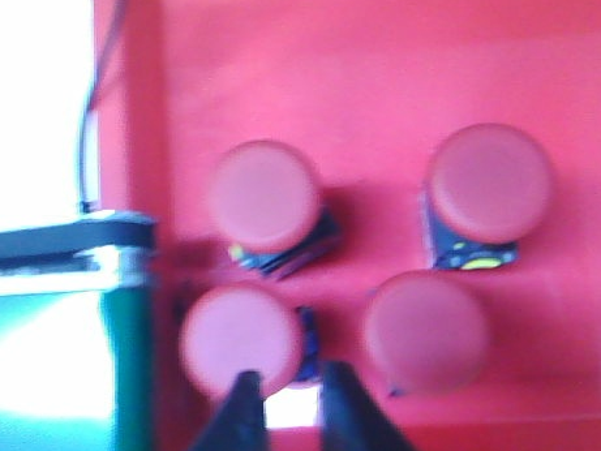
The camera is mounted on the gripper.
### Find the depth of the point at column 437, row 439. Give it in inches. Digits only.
9.8

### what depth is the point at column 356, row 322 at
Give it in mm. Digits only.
268

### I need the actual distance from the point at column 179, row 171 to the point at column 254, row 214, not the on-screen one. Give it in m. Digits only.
0.099

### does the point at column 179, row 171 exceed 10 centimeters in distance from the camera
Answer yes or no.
Yes

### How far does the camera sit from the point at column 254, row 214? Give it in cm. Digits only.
20.1

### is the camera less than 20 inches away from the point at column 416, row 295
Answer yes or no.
Yes

